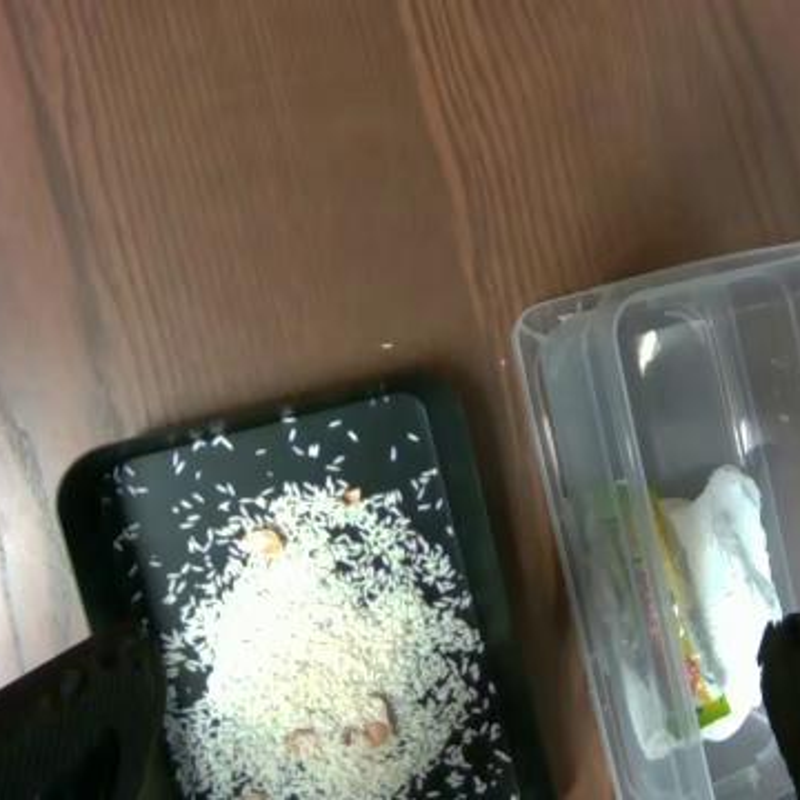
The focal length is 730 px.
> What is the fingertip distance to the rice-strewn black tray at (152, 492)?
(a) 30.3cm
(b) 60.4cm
a
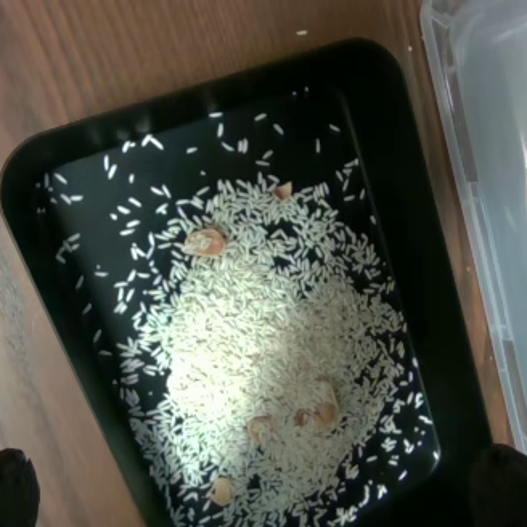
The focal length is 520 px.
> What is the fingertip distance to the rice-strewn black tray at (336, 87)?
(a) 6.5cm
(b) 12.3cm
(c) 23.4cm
c
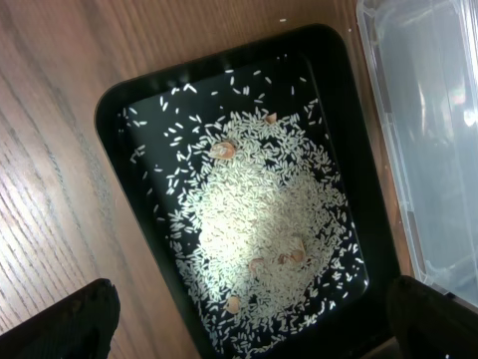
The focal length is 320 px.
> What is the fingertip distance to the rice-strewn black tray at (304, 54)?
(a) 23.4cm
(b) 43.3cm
a
